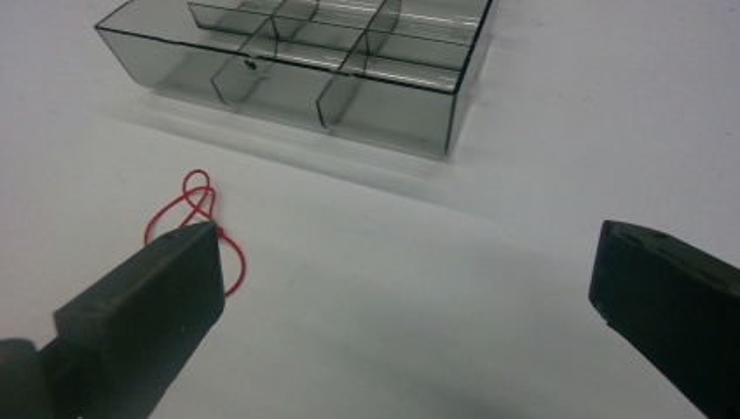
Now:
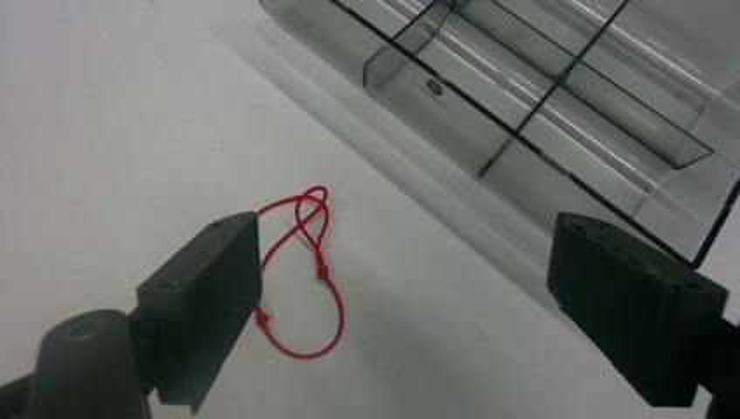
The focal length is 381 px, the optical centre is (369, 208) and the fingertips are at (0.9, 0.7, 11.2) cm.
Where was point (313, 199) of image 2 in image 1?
[202, 189]
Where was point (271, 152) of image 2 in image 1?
[164, 172]
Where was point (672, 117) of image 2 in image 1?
[458, 41]
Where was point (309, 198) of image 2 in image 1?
[199, 189]
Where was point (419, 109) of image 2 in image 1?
[275, 106]
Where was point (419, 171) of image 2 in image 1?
[286, 146]
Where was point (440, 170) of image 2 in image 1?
[302, 139]
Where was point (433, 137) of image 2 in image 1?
[287, 116]
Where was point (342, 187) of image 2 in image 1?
[225, 174]
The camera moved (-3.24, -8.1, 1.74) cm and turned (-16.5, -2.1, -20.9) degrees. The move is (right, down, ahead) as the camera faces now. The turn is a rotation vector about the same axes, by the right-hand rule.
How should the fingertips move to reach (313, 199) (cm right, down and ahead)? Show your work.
In image 1: (202, 189)
Lens distortion: small
With the camera's turn undone = (202, 189) rotated by (16.5, 2.1, 20.9) degrees = (245, 16)
Disparity in y = 16 − 199 = -183 px
Pixels from centre = 16 − 208 = -192 px
Depth = (focal length × move down − pixels from centre × move ahead) ÷ disparity = (381 × (-8.1) − (-192) × 1.74) ÷ (-183) = (-3086.1 − (-334.08)) ÷ (-183) = -2752.02 ÷ (-183) = 15.0 cm
Right of the camera = (x − centre x) × depth ÷ focal length = (313 − 369) × 15.0 ÷ 381 = -2.2 cm
Down from the camera = (y − centre y) × depth ÷ focal length = (199 − 208) × 15.0 ÷ 381 = -0.4 cm
From the fingertips = (right, down, depth) − fingertips = (-2.2, -0.4, 15.0) − (0.9, 0.7, 11.2) = (-3.1, -1.1, 3.8) cm
Would the fingertips close on that exact spot? no
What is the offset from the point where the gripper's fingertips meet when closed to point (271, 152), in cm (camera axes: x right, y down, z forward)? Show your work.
In image 1: (164, 172)
Lens distortion: small
With the camera's turn undone = (164, 172) rotated by (16.5, 2.1, 20.9) degrees = (211, -18)
Disparity in y = -18 − 152 = -170 px
Pixels from centre = -18 − 208 = -226 px
Depth = (focal length × move down − pixels from centre × move ahead) ÷ disparity = (381 × (-8.1) − (-226) × 1.74) ÷ (-170) = (-3086.1 − (-393.24)) ÷ (-170) = -2692.86 ÷ (-170) = 15.8 cm
Right of the camera = (x − centre x) × depth ÷ focal length = (271 − 369) × 15.8 ÷ 381 = -4.1 cm
Down from the camera = (y − centre y) × depth ÷ focal length = (152 − 208) × 15.8 ÷ 381 = -2.3 cm
From the fingertips = (right, down, depth) − fingertips = (-4.1, -2.3, 15.8) − (0.9, 0.7, 11.2) = (-5.0, -3.0, 4.6) cm
Would the fingertips close on that exact spot? no
